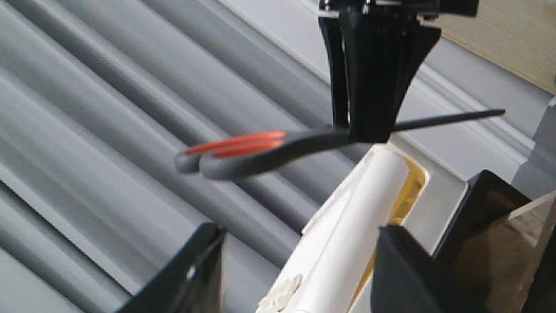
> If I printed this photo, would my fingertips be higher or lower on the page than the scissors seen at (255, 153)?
Lower
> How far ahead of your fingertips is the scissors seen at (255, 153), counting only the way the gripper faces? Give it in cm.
13.0 centimetres
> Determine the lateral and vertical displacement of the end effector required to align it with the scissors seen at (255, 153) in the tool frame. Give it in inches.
Left: 0.8 inches / down: 1.4 inches
